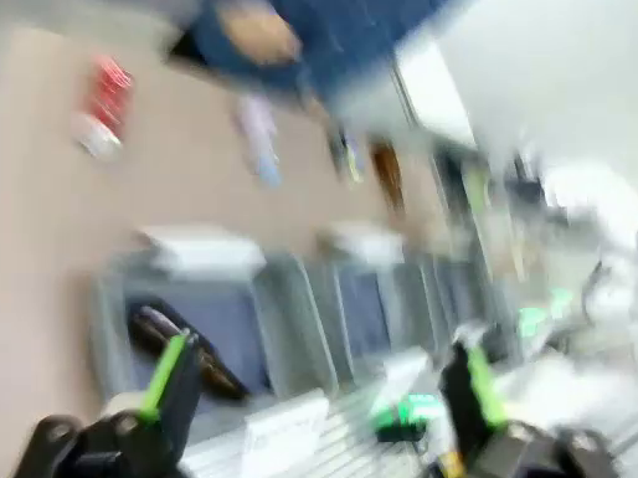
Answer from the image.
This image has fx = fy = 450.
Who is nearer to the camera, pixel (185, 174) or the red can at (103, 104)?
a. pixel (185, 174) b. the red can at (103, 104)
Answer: b
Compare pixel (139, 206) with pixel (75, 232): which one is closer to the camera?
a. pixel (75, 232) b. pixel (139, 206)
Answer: a
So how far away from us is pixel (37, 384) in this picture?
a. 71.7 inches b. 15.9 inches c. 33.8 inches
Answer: b
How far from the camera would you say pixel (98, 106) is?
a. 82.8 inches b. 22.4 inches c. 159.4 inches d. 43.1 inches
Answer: b
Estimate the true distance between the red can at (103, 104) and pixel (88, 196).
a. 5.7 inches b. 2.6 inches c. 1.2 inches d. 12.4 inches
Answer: a
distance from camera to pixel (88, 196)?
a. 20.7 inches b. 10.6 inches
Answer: a
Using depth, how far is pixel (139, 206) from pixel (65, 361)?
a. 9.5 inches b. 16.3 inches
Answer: a
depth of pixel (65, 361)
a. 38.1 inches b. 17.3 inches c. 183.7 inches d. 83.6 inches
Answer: b
